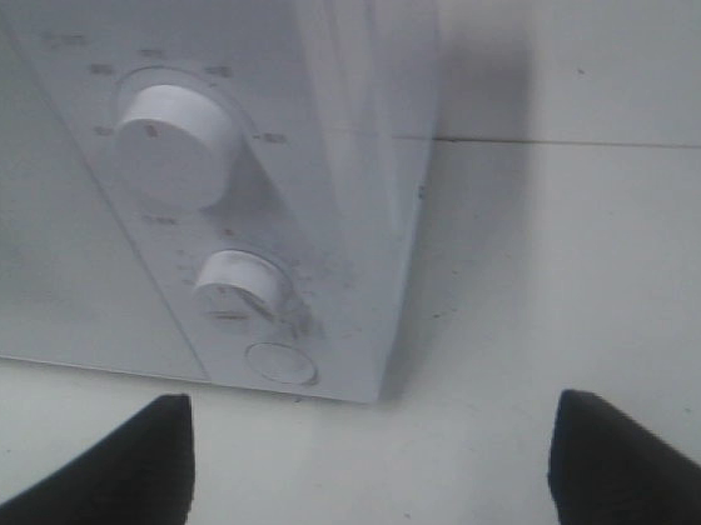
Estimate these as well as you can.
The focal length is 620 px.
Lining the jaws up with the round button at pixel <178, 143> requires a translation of 2 in to the left and 2 in up.
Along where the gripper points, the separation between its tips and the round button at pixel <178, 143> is 4 in.
